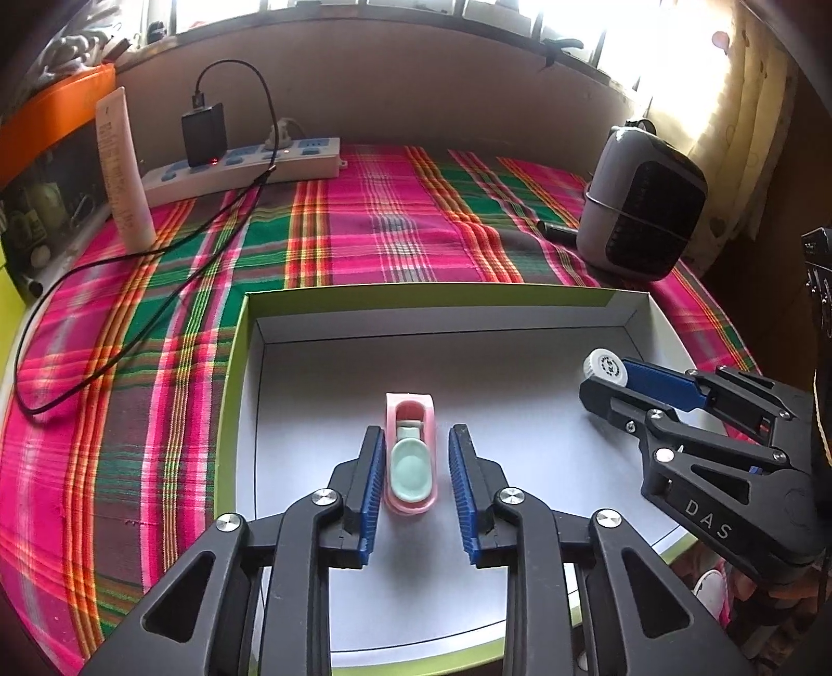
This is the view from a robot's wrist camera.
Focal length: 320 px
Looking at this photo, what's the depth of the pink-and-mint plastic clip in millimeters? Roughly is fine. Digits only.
115
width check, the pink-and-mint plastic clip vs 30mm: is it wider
Nope.
